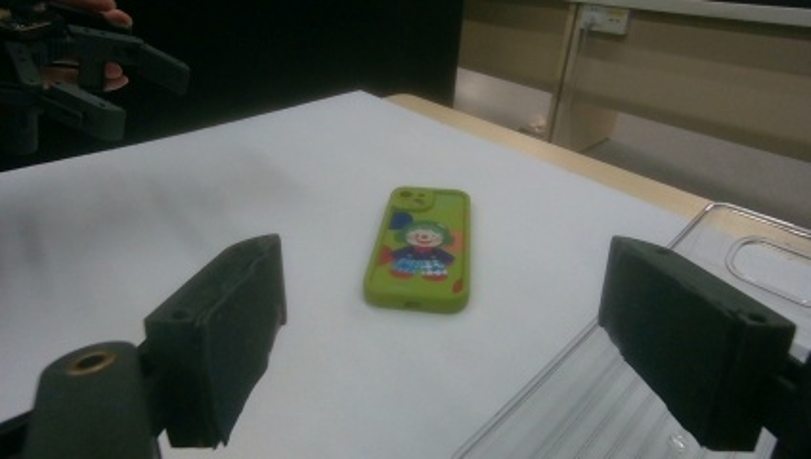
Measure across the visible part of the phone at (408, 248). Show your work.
True size: about 7.4 cm
Edge pixels: (376, 246), (469, 252)
Apparent size = sqrt((469 - 376)^2 + (252 - 246)^2) = 93 px
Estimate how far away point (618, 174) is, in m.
0.51
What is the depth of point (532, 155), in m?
0.55
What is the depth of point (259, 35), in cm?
108.1
